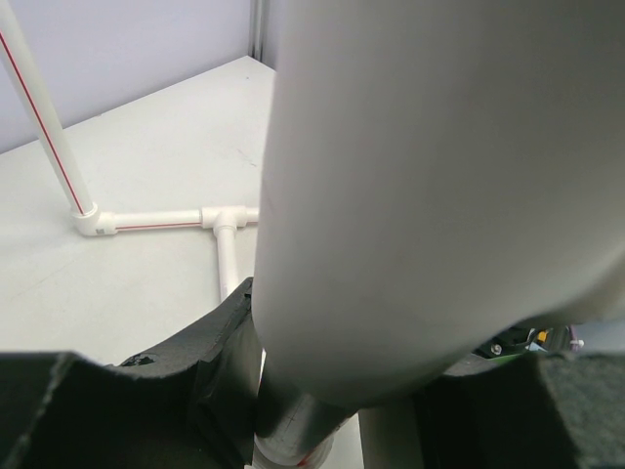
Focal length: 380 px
I need to know which is nearer the camera, point (152, 100) or point (248, 46).
(a) point (152, 100)
(b) point (248, 46)

(a)

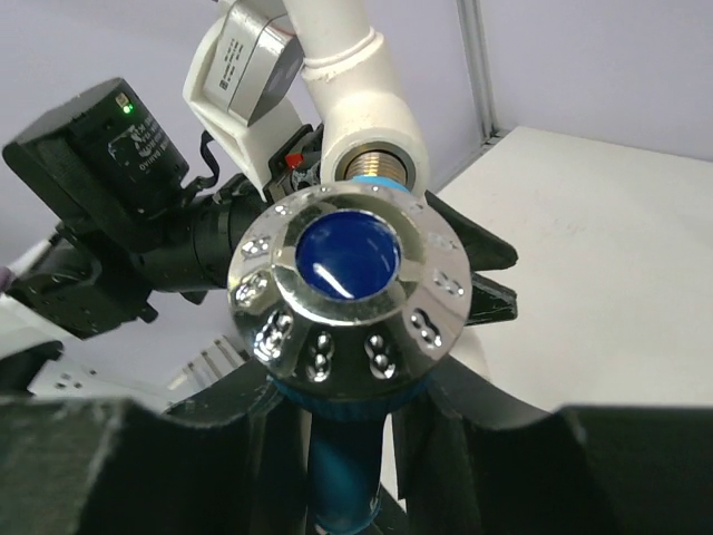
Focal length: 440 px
I need to know which is nearer the camera, point (588, 243) or point (95, 315).
(a) point (588, 243)
(b) point (95, 315)

(b)

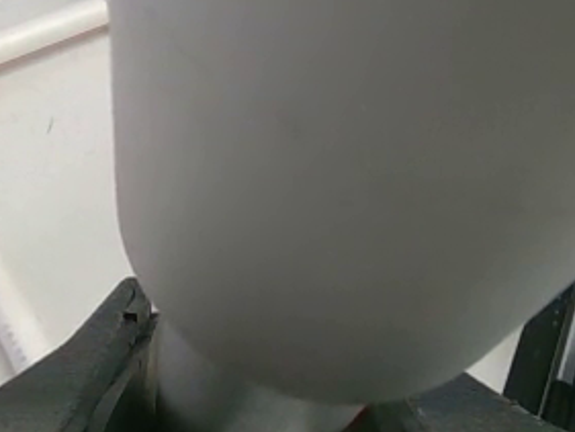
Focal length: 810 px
I need to know which is nearer the camera, point (195, 371) or point (281, 162).
(a) point (281, 162)
(b) point (195, 371)

(a)

